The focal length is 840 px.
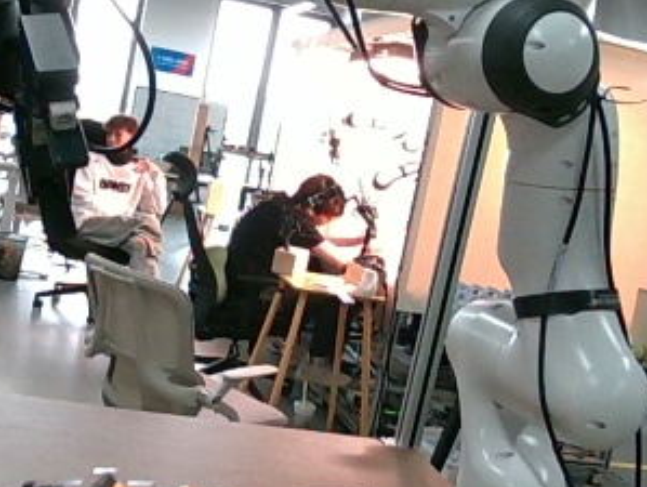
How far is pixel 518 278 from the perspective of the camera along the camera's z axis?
854mm

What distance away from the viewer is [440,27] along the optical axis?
83.4 centimetres

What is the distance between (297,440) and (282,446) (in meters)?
0.059

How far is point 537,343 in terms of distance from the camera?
85.3 centimetres

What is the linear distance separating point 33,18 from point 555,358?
1.890 ft

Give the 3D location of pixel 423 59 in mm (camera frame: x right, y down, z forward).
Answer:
(99, -186, 856)

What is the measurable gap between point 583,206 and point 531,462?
28.2cm

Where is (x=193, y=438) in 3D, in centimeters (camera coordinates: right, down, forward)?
(-22.7, 33.8, 144.7)

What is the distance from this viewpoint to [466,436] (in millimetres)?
929

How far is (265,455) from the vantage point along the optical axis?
56.65 inches

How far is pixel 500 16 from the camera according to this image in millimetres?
766

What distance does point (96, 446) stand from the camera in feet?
4.297

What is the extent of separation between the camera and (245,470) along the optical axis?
4.450 feet

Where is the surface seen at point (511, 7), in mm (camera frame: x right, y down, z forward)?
(167, -212, 766)

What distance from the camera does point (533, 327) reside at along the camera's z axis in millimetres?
855
